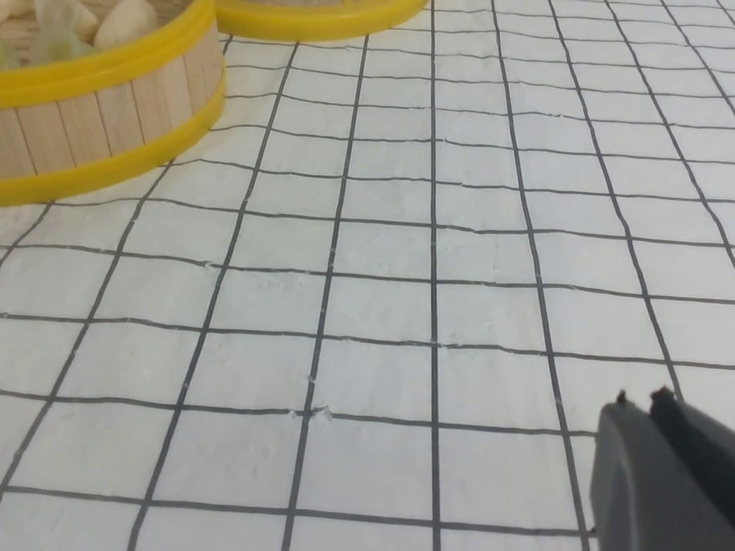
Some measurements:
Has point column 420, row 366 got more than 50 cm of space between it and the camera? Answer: no
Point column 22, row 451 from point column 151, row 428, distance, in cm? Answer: 4.4
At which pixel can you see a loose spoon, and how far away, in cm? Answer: not in frame
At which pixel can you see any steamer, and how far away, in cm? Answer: column 45, row 122, 33.4 cm
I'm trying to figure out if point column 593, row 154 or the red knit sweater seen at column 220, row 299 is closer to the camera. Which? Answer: red knit sweater not found
